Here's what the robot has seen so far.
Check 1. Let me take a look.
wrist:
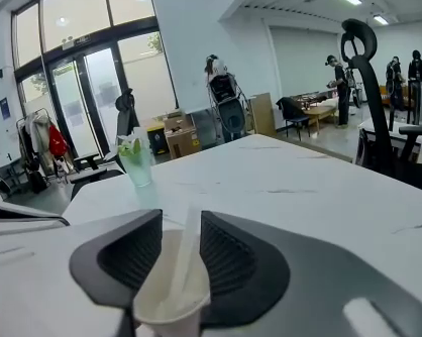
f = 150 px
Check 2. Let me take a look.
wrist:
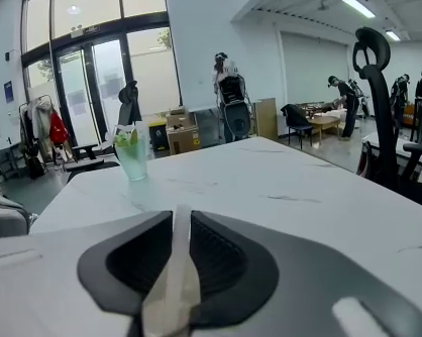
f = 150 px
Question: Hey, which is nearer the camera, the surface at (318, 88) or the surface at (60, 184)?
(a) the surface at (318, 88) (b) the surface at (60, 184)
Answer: (b)

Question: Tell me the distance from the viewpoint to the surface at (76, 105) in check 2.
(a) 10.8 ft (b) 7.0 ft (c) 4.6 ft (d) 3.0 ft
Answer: (b)

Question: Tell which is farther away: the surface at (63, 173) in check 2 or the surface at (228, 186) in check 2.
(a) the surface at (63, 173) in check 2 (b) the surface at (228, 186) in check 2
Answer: (a)

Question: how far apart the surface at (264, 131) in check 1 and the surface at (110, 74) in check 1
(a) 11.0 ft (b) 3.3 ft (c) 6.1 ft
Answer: (a)

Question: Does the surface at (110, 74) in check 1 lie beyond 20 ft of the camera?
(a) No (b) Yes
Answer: (a)

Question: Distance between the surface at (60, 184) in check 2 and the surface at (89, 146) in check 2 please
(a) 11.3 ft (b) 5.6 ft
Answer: (b)

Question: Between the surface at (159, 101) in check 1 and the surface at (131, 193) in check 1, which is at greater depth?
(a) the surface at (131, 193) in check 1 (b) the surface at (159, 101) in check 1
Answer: (b)

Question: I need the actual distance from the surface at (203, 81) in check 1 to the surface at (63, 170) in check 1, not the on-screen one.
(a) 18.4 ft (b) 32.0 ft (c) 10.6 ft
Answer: (c)

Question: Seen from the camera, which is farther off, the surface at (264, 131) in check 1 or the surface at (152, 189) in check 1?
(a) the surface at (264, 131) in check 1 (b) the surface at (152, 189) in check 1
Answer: (a)

